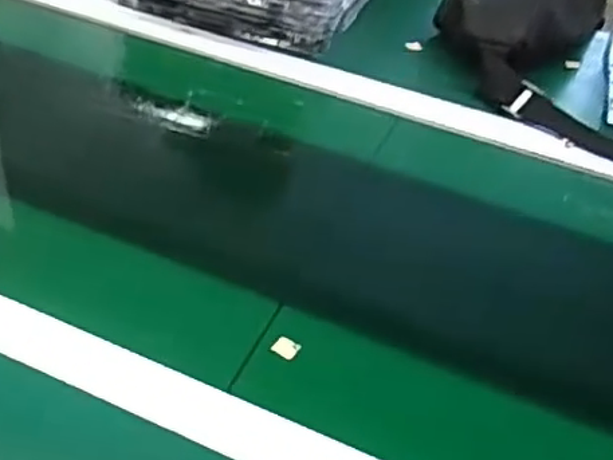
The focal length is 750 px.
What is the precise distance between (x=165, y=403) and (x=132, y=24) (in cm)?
51.6

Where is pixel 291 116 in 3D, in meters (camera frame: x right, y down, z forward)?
(-0.021, -0.129, 0.907)

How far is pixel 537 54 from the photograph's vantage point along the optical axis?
867mm

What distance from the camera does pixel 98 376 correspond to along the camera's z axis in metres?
0.466

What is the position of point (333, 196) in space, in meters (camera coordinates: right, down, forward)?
(0.028, -0.036, 0.914)

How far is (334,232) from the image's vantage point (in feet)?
3.022

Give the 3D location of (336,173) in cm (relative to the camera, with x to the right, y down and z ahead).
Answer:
(3.1, -6.2, 91.0)

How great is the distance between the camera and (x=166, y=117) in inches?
36.64

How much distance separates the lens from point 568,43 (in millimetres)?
896

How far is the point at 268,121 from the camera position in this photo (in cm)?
91.6

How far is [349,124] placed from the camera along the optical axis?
892 mm

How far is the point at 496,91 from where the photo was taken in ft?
2.641

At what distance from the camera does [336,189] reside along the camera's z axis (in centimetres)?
91.1

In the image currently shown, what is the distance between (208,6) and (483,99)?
1.022 ft
